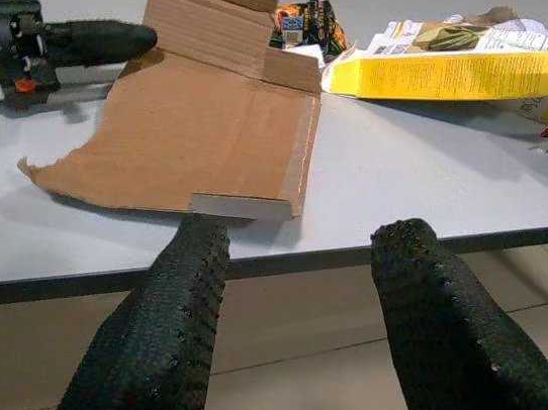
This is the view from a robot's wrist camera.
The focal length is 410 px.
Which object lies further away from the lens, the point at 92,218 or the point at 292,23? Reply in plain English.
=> The point at 292,23 is farther.
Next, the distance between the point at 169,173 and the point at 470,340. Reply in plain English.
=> Around 20.7 cm, point to point.
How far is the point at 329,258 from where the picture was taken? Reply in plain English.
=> It's about 22.7 cm away.
